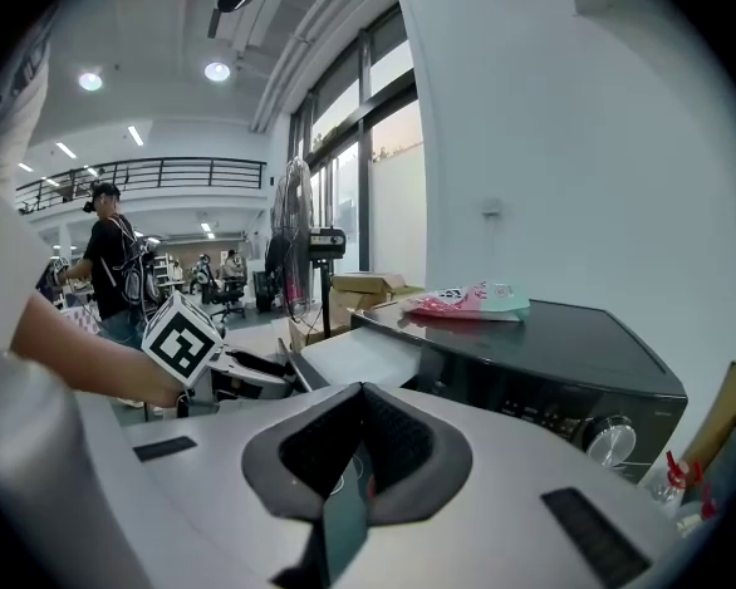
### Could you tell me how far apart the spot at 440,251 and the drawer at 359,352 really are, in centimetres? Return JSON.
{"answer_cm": 86.2}

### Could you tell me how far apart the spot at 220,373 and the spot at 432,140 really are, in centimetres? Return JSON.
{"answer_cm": 134.2}

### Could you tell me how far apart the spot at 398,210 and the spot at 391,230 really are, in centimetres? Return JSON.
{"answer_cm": 19.9}

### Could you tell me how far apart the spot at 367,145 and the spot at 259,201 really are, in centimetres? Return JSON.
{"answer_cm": 343.6}

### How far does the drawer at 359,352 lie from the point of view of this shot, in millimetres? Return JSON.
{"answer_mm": 333}

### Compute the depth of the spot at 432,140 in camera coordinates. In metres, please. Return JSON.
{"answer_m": 0.898}

